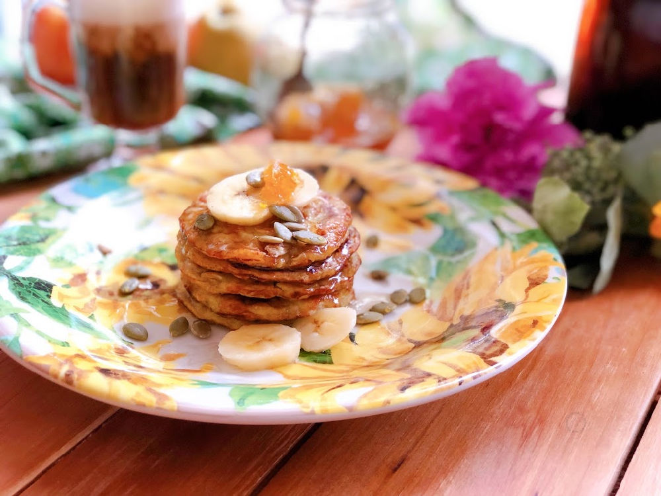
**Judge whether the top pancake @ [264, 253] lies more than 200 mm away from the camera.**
Yes.

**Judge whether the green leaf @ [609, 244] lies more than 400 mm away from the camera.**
Yes.

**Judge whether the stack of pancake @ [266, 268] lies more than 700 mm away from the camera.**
No.

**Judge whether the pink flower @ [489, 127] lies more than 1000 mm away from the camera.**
No.

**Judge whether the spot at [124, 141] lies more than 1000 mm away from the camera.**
No.

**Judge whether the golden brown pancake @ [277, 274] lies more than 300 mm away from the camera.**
Yes.

